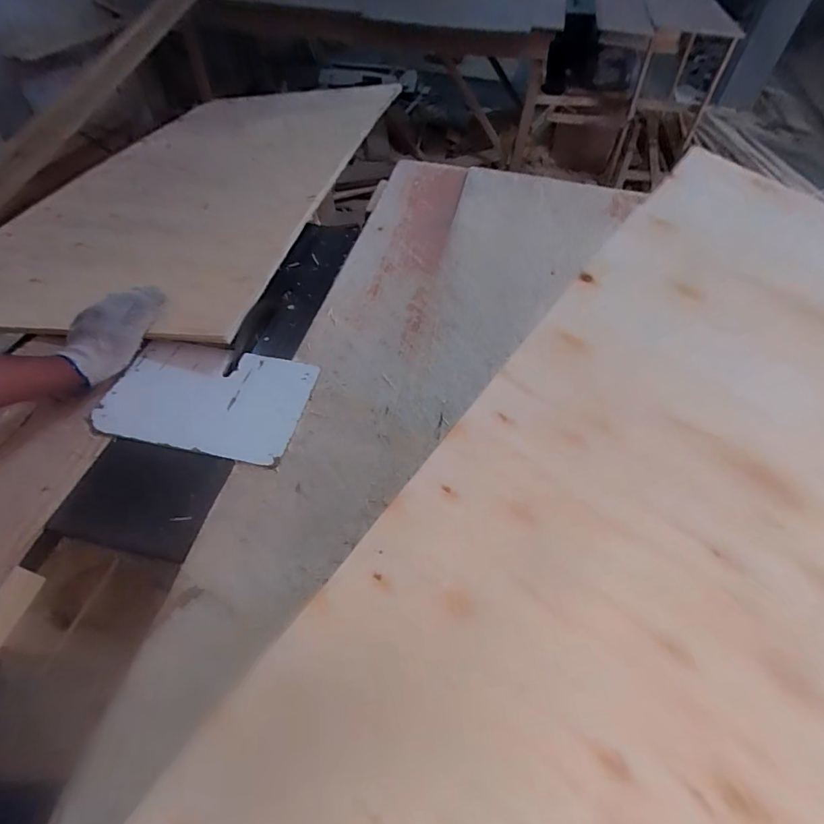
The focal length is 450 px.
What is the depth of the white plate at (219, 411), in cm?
58.6
